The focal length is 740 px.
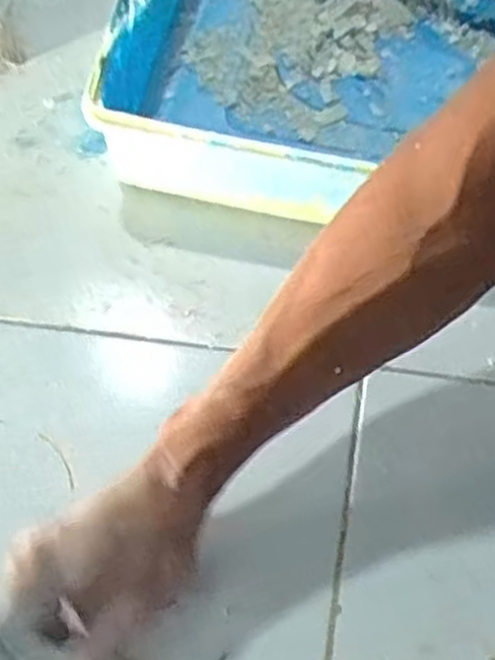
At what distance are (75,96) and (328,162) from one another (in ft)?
0.71

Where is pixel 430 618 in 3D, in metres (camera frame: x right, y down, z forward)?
(0.101, 0.159, 0.382)

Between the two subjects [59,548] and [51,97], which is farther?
[51,97]

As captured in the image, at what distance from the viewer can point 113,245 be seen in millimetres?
523

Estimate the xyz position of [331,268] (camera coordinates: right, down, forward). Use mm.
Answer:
(39, -26, 355)

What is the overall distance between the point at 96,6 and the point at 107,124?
0.20m

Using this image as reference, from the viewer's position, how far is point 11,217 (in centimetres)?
54.2

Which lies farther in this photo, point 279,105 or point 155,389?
point 279,105

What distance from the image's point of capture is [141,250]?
522mm

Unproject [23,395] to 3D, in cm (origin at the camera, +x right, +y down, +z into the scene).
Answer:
(-13.8, 4.4, 46.8)

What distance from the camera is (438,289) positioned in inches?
14.24

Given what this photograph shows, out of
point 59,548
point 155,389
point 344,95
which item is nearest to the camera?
point 59,548

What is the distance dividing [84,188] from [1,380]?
0.16 meters

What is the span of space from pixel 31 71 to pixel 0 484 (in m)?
0.32

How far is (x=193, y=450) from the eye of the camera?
0.34 meters

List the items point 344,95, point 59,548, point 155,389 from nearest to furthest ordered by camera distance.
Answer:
1. point 59,548
2. point 155,389
3. point 344,95

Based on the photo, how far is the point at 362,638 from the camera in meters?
0.38

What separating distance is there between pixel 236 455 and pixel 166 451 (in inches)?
1.31

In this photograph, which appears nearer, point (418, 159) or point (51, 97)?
point (418, 159)

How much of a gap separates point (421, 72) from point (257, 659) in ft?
1.44

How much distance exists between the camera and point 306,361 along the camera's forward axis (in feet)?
1.15

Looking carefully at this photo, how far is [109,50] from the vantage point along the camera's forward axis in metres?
0.52

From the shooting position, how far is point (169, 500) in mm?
341
